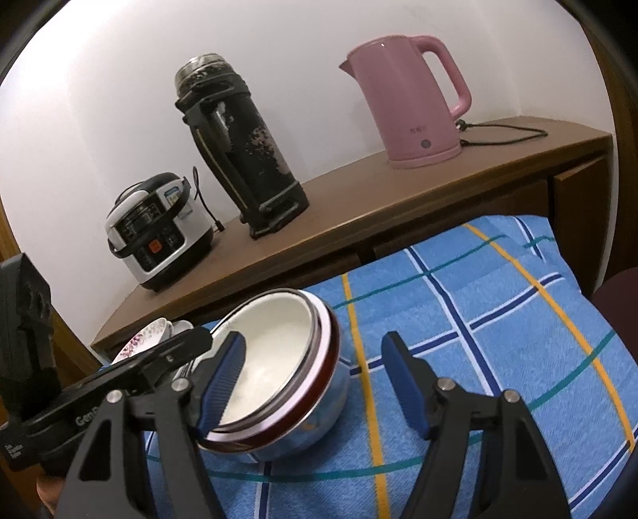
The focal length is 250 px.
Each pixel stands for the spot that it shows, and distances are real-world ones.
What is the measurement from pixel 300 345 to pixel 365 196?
242 mm

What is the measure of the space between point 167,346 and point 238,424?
0.226 ft

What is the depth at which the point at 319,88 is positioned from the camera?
500mm

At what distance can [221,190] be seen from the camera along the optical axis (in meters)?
0.645

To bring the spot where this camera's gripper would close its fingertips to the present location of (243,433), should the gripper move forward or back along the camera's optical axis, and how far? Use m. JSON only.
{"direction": "back", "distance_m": 0.037}

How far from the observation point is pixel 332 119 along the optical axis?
1.794 ft

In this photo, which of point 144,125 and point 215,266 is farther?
point 144,125

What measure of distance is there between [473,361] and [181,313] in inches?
15.35

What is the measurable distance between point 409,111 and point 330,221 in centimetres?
22.6

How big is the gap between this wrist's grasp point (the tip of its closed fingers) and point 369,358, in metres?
0.067

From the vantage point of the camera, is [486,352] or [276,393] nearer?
[276,393]

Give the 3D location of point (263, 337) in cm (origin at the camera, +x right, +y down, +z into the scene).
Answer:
(-3.8, 5.0, 18.6)

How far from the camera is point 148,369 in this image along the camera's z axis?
0.316 ft

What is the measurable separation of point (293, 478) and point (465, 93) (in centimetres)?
54.3

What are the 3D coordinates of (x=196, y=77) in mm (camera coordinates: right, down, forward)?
(-175, -298, 250)

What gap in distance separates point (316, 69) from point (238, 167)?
16.47 inches

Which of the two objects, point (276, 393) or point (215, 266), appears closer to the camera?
point (276, 393)

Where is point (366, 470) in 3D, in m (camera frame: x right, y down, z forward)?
(0.032, 0.115, 0.106)

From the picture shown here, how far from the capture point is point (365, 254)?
0.304m

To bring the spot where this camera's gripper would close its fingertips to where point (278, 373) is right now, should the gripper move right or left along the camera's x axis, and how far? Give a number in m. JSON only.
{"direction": "left", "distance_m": 0.025}

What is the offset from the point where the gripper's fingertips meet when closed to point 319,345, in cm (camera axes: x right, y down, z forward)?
(0.3, -0.1, -1.2)

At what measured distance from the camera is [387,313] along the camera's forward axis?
200 millimetres

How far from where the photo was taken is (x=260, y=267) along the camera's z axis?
0.310m

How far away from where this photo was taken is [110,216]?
1.120 feet

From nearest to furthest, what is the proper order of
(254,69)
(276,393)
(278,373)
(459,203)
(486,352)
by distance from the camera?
(276,393), (486,352), (278,373), (459,203), (254,69)

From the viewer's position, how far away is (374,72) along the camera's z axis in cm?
28.0

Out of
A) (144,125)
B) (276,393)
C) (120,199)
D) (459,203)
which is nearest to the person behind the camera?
(276,393)
